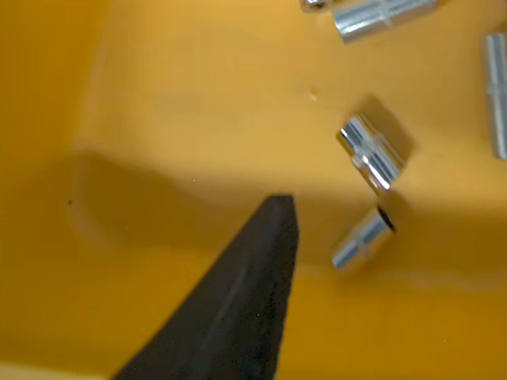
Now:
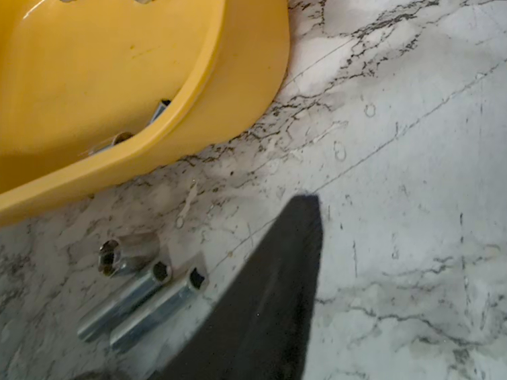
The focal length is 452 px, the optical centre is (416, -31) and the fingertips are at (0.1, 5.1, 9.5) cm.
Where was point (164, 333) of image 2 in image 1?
out of view
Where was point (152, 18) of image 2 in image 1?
[347, 61]
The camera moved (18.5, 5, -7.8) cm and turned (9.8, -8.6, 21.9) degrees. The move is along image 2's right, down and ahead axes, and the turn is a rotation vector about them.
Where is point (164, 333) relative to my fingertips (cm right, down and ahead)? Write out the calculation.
Same point in image 1: out of view, so can't triangulate
Depth ≈ 20.6 cm
Right of the camera ≈ -11.5 cm
Down from the camera ≈ 15.5 cm
From the fingertips = (right, down, depth) - fingertips = (-11.5, 15.5, 20.6) - (0.1, 5.1, 9.5) = (-11.6, 10.4, 11.1) cm
Is that point where the fingertips would close? no
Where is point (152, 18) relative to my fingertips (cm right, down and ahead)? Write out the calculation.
Same point in image 1: (347, 61)
Lens distortion: small
Corrected for the turn = (347, 61) rotated by (-9.8, 8.6, -21.9) degrees = (468, 150)
Shift in x = 468 - 152 = 316 px
Pixels from centre = 468 - 416 = 52 px
Depth = (focal length × move right - pixels from centre × move ahead) / shift = (452 × 18.5 - 52 × (-7.8)) / 316 = (8362 - (-405.6)) / 316 = 8767.6 / 316 = 27.7 cm
Right of the camera ≈ -16.2 cm
Down from the camera ≈ 2.8 cm
From the fingertips = (right, down, depth) - fingertips = (-16.2, 2.8, 27.7) - (0.1, 5.1, 9.5) = (-16.3, -2.3, 18.2) cm
Is that point where the fingertips would close? no
